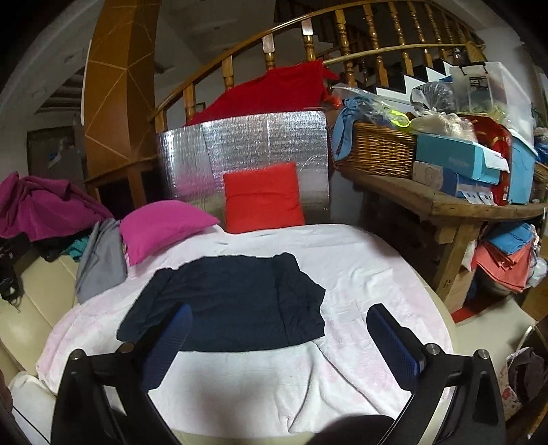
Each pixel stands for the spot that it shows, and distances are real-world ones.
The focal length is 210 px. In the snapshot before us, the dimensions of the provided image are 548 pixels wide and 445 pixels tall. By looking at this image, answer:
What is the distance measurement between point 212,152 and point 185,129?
0.222 metres

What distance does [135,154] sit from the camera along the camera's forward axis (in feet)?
3.064

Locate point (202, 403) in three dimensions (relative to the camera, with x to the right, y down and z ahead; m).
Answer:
(-0.131, 0.317, 0.256)

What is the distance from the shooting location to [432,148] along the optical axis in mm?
570

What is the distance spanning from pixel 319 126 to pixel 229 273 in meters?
0.942

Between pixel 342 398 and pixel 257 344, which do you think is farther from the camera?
pixel 257 344

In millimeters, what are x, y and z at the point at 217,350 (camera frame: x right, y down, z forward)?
(-117, 259, 362)

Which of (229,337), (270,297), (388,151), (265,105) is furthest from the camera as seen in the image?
(265,105)

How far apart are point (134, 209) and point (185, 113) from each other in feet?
2.173

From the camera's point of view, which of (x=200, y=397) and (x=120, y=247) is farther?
(x=120, y=247)

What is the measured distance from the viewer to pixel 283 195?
3.598 feet

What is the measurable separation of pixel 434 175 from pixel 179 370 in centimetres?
93.7

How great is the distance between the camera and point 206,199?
1231 millimetres

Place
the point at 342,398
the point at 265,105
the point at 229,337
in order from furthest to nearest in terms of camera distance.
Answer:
the point at 265,105, the point at 229,337, the point at 342,398

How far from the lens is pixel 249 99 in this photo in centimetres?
103.9

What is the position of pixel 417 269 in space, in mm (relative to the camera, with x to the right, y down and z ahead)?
(643, 199, 768)

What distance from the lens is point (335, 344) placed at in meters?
0.363

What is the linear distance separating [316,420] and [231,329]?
9.55 inches

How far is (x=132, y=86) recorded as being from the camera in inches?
32.06

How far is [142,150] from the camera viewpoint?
1.009m

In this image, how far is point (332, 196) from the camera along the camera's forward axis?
125.6 cm

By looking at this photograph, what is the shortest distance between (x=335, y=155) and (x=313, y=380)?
0.764 meters

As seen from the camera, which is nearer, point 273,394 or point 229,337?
point 273,394
